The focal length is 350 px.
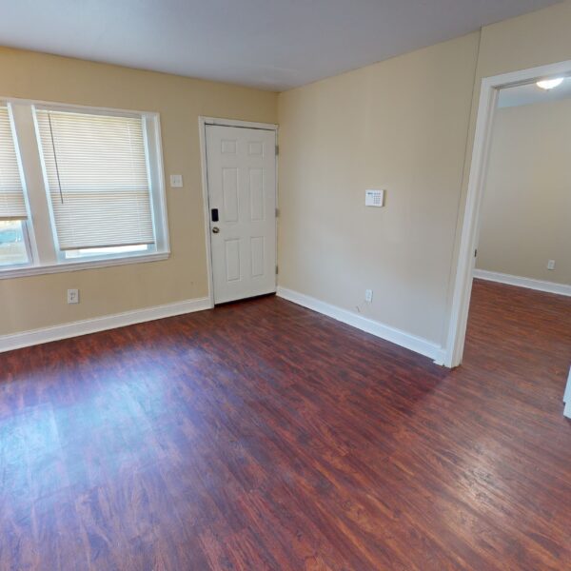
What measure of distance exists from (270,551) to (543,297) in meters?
4.72

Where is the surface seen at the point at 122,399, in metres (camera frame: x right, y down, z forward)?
(-1.13, 0.79, 2.41)

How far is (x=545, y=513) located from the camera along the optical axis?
1571 mm

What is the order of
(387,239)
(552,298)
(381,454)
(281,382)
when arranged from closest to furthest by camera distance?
(381,454) < (281,382) < (387,239) < (552,298)

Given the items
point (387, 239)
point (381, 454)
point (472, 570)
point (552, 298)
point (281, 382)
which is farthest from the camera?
point (552, 298)

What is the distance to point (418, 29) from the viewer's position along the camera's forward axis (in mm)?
2334

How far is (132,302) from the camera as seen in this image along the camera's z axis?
3.64 meters

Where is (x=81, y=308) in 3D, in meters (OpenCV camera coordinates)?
(-1.97, 0.22, 3.36)

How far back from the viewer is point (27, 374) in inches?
106

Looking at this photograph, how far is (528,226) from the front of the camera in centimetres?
488

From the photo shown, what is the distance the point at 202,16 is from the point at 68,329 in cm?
284

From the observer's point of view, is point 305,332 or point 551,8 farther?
point 305,332

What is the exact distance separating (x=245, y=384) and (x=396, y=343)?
151 centimetres

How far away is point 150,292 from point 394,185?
8.75 feet

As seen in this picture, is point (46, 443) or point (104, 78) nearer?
point (46, 443)

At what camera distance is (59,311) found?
10.7 feet

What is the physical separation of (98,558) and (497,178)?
594cm

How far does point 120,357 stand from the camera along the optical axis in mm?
2979

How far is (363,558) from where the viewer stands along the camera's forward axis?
1385 mm

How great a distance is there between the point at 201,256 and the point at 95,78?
73.9 inches

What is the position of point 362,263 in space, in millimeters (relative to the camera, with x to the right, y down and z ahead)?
(770, -225, 3504)

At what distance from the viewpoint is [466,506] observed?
63.1 inches

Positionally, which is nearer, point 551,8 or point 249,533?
point 249,533
